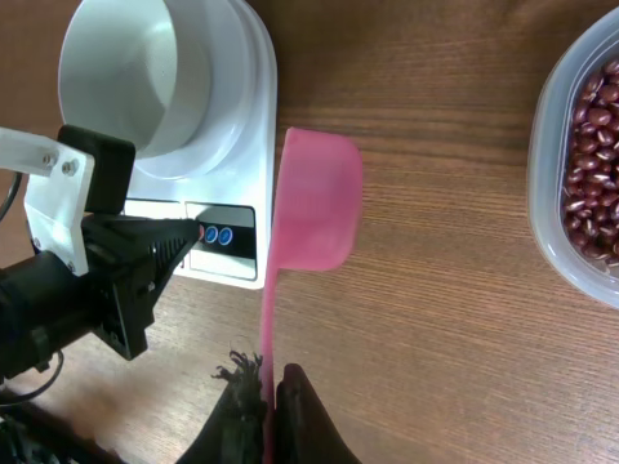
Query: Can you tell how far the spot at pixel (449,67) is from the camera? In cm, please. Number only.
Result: 25.3
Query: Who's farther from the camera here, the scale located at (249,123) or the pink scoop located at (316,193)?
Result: scale
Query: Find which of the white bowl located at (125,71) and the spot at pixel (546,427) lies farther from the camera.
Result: white bowl located at (125,71)
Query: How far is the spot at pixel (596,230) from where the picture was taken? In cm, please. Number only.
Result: 18.1
